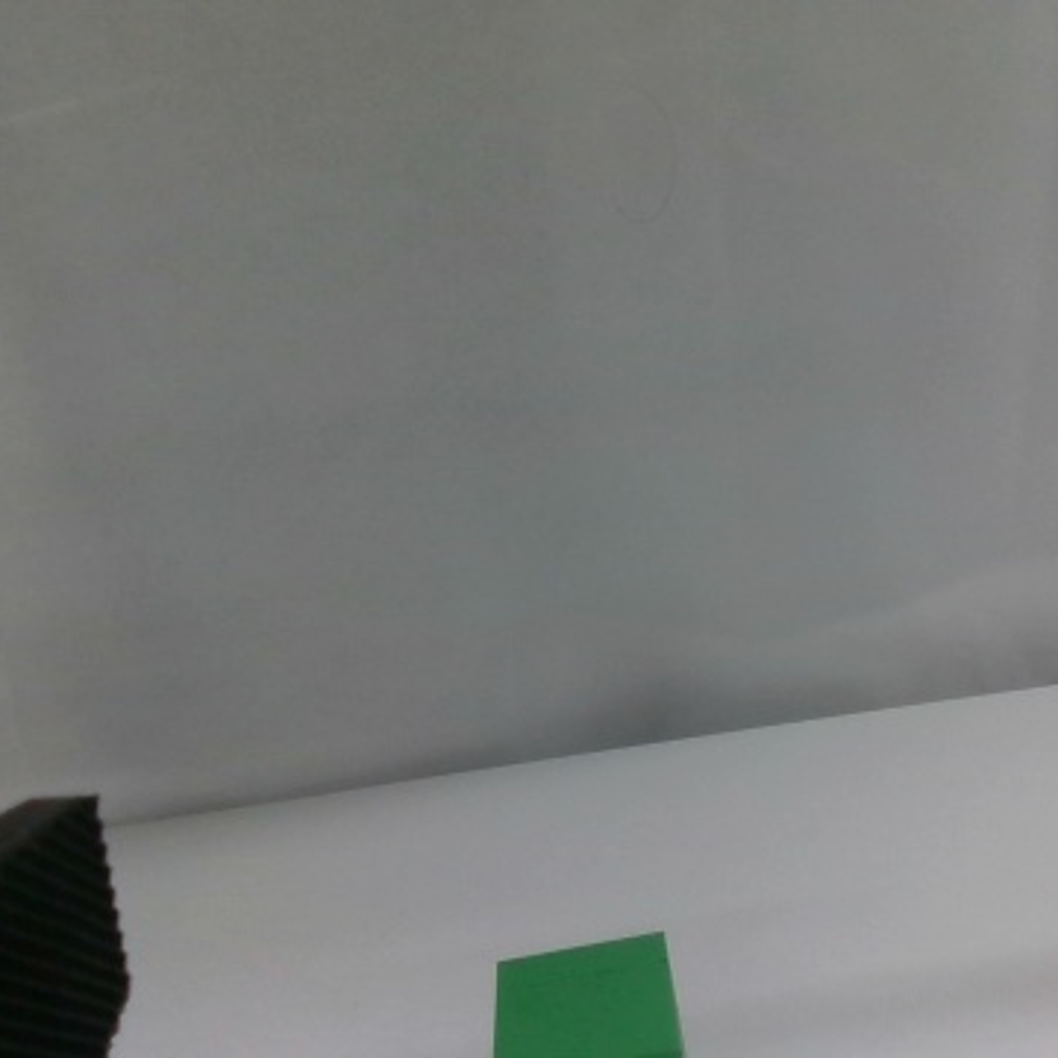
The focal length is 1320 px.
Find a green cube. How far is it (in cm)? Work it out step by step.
Position in the image: (583, 997)
Edge pixels: (498, 996), (674, 996)
Span in pixels = 674 − 498 = 176 px
Physical span ≈ 5.2 cm
Depth = focal length × physical span / span in pixels = 1320 × 5.2 / 176 = 39.0 cm
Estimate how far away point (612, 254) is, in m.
0.554
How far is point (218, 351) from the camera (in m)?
0.552
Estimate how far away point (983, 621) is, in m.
0.637
